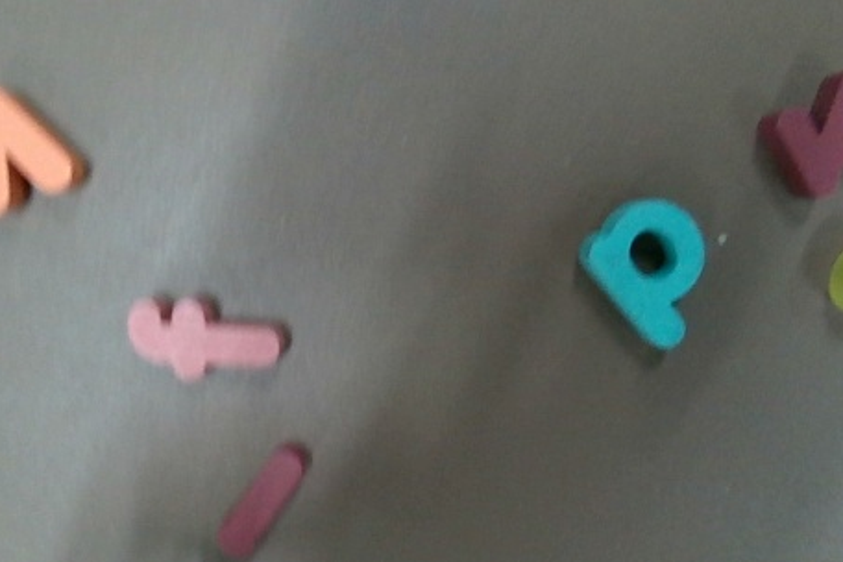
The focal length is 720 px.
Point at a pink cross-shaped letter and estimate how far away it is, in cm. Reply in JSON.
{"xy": [204, 337], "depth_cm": 15.8}
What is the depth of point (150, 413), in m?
0.17
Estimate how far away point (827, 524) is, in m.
0.18
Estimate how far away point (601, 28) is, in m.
0.16
